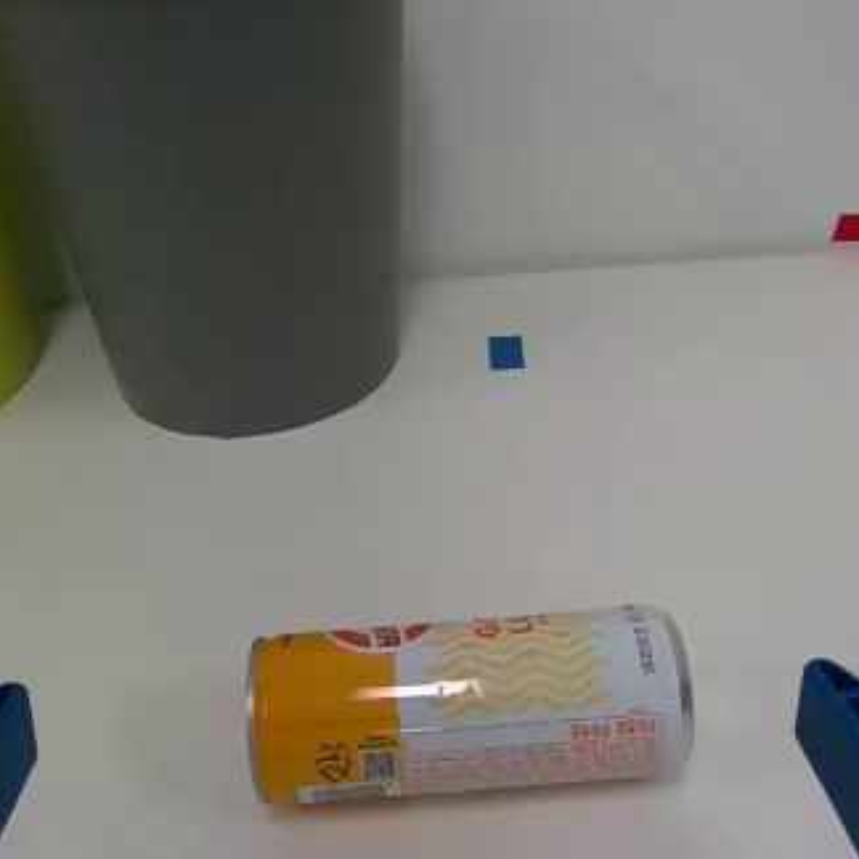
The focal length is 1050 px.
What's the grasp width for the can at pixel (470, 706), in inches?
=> around 2.1 in
